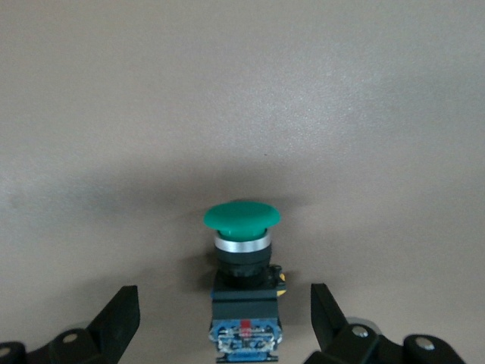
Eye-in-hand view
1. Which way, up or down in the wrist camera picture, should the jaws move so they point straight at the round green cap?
up
